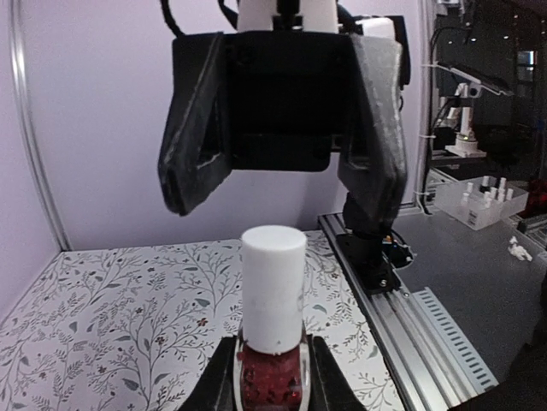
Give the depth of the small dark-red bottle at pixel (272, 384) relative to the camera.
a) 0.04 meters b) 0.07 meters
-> b
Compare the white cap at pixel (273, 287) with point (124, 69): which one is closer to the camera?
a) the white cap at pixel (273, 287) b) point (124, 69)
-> a
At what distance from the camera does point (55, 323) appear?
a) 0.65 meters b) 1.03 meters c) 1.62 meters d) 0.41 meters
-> d
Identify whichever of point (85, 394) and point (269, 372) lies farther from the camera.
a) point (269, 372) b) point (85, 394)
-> b
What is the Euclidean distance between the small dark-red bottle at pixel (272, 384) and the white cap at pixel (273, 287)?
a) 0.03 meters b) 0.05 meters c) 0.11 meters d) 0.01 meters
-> a
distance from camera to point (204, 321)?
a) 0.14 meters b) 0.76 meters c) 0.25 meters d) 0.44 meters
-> d
